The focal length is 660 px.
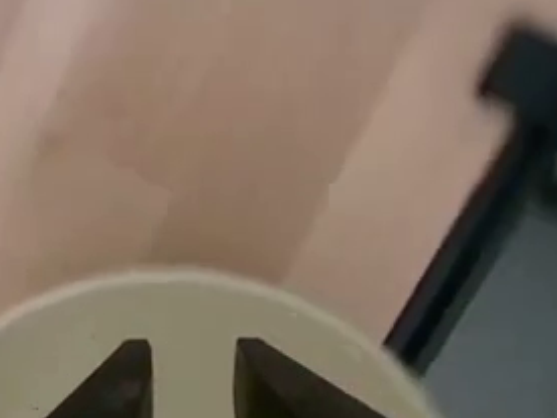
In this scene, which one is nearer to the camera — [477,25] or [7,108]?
[7,108]

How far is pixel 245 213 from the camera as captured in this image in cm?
22.2

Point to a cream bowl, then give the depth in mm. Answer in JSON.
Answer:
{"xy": [176, 396], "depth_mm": 217}

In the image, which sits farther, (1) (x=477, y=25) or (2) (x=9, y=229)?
(1) (x=477, y=25)

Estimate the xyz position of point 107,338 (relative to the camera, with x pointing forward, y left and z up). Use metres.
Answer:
(0.192, 0.052, -0.039)

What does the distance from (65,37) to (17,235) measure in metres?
0.065

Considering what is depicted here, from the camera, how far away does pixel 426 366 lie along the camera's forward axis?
0.248 m

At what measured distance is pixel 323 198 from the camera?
0.749 feet

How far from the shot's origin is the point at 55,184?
0.205 meters

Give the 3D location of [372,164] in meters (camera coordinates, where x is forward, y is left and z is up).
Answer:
(0.231, -0.030, 0.014)

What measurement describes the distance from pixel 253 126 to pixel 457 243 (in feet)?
0.272

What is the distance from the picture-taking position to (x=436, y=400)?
0.825 ft

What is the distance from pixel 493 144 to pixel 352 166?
4.8 cm

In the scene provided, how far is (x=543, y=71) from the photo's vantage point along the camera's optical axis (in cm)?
24.0

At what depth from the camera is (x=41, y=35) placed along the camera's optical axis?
19.8 cm

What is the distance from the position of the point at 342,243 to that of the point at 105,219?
8.1cm

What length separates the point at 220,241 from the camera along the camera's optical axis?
0.726ft

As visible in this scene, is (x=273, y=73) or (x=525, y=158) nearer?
(x=273, y=73)
